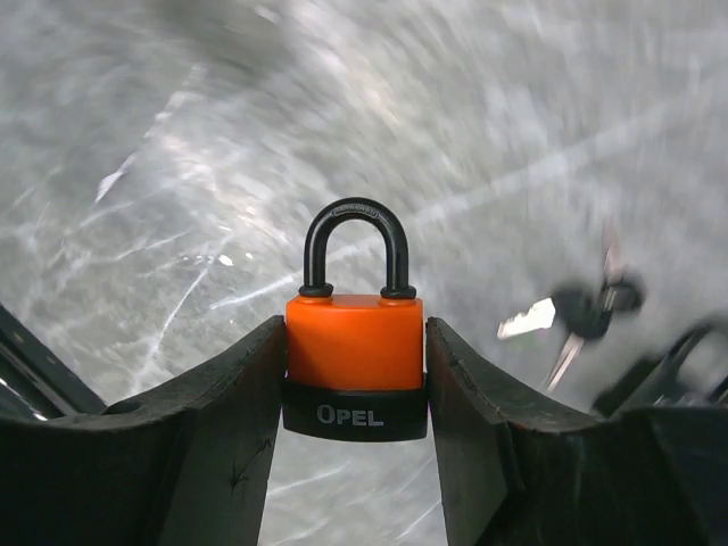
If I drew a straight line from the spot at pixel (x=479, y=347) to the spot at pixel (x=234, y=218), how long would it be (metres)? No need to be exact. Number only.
0.16
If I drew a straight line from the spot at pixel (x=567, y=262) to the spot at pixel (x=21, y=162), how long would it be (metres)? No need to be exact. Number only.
0.34
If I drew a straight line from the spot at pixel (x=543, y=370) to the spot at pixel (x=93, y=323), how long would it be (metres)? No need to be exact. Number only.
0.28
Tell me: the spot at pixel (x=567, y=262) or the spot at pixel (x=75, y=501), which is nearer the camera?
spot at pixel (x=75, y=501)
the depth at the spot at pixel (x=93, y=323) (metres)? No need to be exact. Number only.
0.29
